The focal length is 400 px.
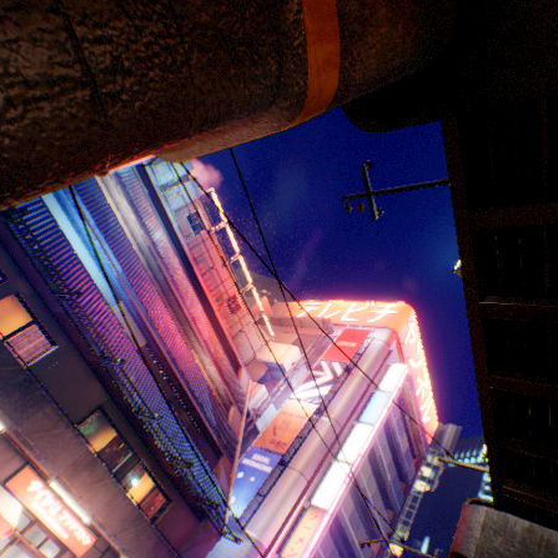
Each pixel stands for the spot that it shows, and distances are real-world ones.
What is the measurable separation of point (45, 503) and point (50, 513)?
42cm

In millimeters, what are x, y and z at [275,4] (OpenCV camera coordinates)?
(-4, -1215, 1932)

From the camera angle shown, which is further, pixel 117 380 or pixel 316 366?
pixel 316 366

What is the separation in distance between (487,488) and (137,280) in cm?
7936

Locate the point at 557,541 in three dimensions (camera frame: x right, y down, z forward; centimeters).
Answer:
(641, 603, 817)

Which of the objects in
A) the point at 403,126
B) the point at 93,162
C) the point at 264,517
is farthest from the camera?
the point at 264,517

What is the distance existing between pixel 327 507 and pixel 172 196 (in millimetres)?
20212

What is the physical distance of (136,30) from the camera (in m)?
1.41

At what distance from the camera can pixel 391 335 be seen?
33.3 m

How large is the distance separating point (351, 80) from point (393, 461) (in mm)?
39440

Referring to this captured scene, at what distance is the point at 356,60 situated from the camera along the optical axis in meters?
2.49

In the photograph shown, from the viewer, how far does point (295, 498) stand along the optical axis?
22.5m

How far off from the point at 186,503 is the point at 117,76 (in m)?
19.7

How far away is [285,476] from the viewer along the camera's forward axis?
76.8 ft

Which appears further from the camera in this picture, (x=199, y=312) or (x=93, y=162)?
(x=199, y=312)

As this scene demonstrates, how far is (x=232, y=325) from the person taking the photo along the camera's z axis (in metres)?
27.8

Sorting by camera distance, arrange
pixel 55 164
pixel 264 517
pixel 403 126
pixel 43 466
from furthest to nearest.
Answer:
1. pixel 264 517
2. pixel 43 466
3. pixel 403 126
4. pixel 55 164

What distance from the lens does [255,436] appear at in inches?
1084

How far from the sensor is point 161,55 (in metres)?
1.49

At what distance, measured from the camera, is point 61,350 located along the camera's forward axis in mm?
13967

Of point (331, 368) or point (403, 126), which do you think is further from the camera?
point (331, 368)

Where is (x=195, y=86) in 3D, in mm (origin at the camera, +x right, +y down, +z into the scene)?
(-309, -719, 1634)

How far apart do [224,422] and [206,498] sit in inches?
206
